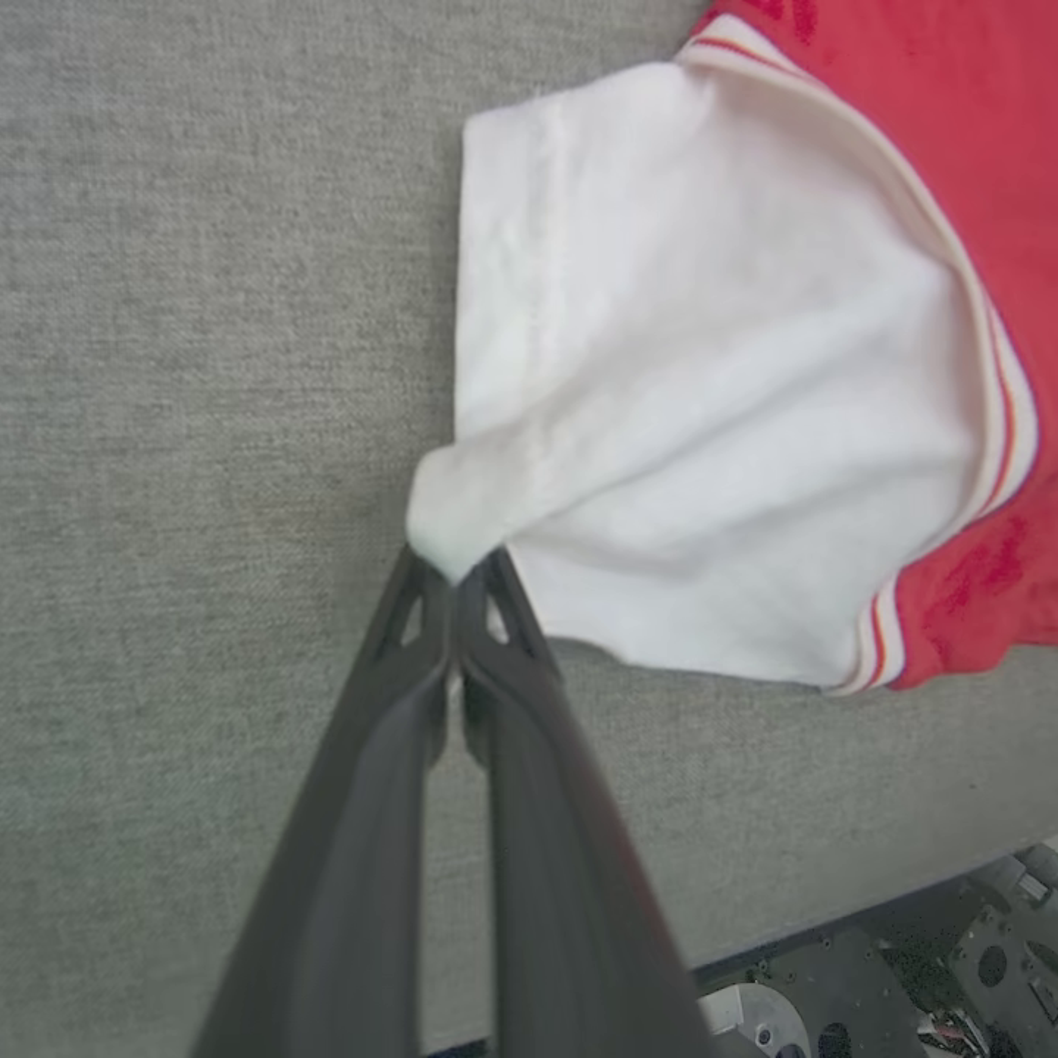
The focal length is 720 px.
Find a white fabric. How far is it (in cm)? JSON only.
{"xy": [711, 453], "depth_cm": 12.2}
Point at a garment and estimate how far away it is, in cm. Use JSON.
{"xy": [914, 335], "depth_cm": 12.9}
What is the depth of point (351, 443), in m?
0.127
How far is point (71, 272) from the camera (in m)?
0.114
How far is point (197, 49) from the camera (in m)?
0.120
